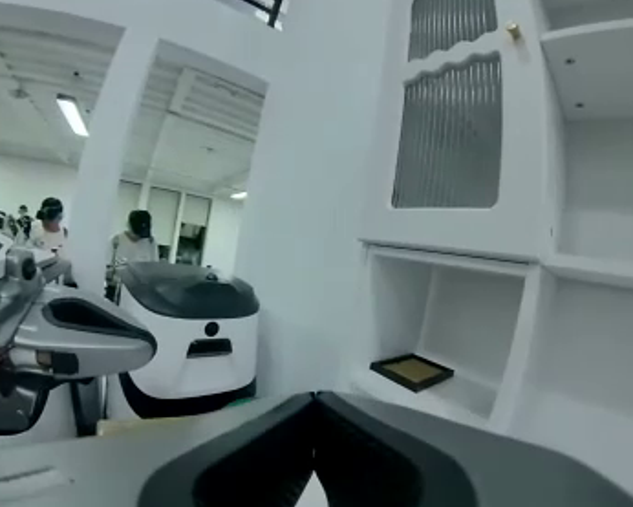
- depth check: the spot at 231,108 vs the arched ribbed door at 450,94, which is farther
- The spot at 231,108
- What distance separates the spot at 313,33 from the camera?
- 131.4 cm
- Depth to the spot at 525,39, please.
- 27.9 cm
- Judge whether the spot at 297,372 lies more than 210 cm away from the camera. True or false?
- False
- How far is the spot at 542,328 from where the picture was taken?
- 32.5 cm
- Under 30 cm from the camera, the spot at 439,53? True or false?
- False
